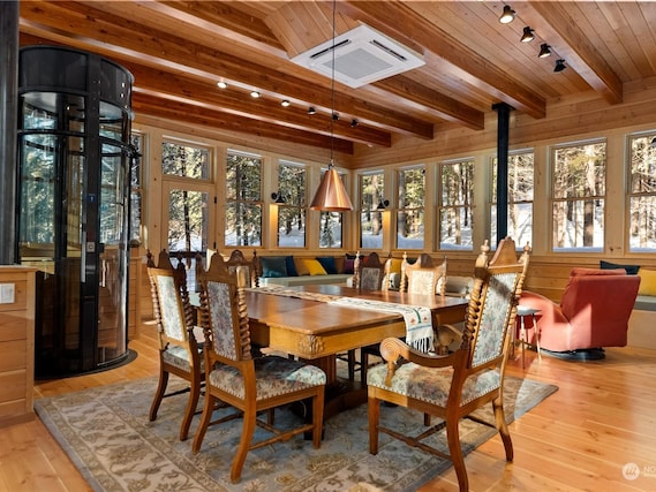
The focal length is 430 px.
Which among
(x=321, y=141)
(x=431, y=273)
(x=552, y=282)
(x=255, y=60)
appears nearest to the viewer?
(x=431, y=273)

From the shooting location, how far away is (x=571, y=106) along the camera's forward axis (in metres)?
5.88

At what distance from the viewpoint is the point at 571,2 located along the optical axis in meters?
3.56

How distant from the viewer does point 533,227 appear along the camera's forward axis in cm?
632

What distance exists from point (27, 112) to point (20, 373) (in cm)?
212

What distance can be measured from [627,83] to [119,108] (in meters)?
5.90

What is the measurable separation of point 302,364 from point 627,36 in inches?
178

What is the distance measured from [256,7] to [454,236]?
4903 mm

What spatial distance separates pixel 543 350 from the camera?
4.39 m

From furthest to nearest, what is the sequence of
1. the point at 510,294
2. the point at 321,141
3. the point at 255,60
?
the point at 321,141, the point at 255,60, the point at 510,294

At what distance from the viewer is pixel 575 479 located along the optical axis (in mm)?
2000

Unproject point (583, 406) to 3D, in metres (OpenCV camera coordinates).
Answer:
(1.75, 1.10, 2.93)

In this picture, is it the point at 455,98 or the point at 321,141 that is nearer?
the point at 455,98

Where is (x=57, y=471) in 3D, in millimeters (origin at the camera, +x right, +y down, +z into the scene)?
(-1280, 1069, 2090)

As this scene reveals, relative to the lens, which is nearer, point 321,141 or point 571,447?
point 571,447

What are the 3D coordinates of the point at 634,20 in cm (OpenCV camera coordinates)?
(279, -206, 389)

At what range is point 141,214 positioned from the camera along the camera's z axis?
243 inches

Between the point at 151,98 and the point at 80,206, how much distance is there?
2.76m

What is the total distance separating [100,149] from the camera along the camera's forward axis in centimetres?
372

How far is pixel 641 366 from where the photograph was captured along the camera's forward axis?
391 centimetres

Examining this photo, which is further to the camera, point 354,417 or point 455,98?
point 455,98

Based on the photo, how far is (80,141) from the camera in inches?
143

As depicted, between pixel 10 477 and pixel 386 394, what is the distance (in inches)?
70.0
